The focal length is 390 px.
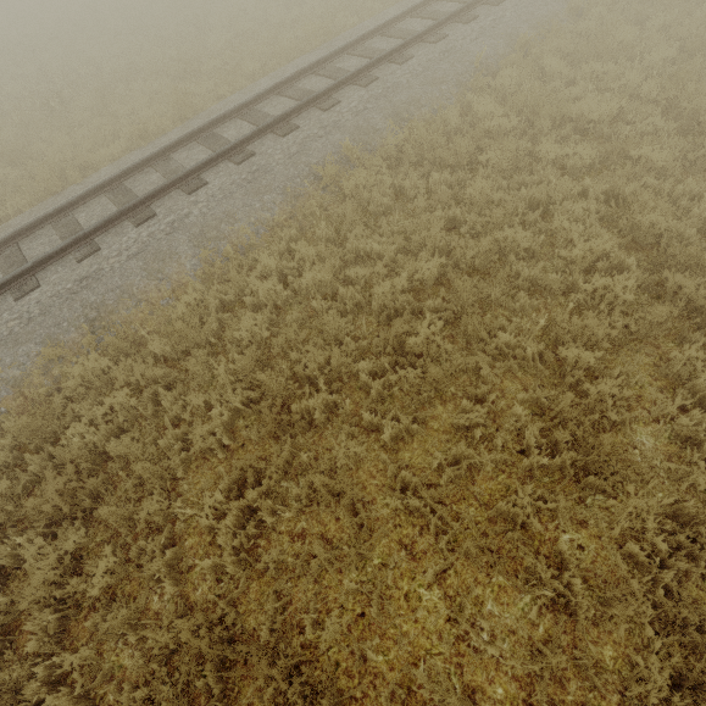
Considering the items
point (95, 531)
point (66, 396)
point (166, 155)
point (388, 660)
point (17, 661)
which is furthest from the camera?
point (166, 155)

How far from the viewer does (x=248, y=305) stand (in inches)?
257

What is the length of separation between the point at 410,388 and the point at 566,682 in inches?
124

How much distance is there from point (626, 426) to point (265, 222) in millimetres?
6584

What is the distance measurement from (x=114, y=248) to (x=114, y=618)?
242 inches

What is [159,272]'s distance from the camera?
6.96 m

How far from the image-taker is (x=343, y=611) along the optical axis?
3961mm

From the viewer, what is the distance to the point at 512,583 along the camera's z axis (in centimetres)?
359

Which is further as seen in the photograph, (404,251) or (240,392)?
(404,251)

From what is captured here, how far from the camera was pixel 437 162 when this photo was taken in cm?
751

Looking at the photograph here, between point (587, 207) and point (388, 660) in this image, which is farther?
point (587, 207)

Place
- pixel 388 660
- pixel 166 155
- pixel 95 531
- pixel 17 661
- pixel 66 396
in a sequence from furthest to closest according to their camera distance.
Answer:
pixel 166 155, pixel 66 396, pixel 95 531, pixel 17 661, pixel 388 660

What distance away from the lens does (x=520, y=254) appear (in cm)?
609

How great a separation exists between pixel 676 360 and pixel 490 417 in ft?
7.09

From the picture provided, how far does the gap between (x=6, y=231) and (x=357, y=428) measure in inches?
376

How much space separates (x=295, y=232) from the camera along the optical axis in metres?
7.21

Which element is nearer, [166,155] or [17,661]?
[17,661]

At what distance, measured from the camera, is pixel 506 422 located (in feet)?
15.5

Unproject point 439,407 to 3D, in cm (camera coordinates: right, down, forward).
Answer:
(112, 71, 507)

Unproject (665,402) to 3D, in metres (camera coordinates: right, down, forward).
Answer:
(3.28, 0.53, 4.16)

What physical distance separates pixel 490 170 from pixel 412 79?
160 inches

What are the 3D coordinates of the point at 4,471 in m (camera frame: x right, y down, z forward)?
(-4.99, 1.69, 5.46)

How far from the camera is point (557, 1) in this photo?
10492mm
